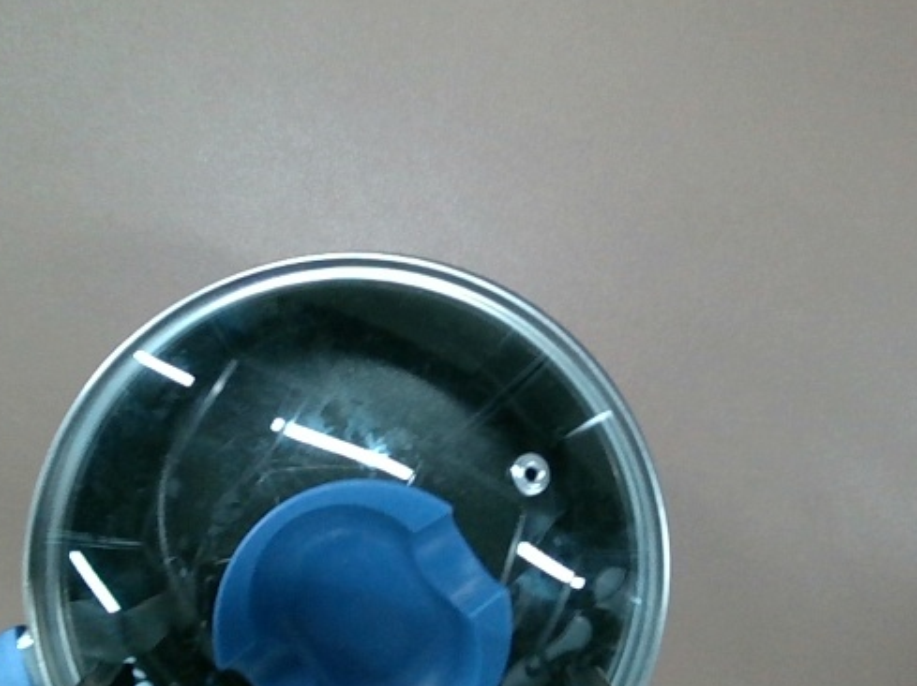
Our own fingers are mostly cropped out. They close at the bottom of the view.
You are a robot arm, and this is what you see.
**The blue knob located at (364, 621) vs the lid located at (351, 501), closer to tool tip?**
The blue knob.

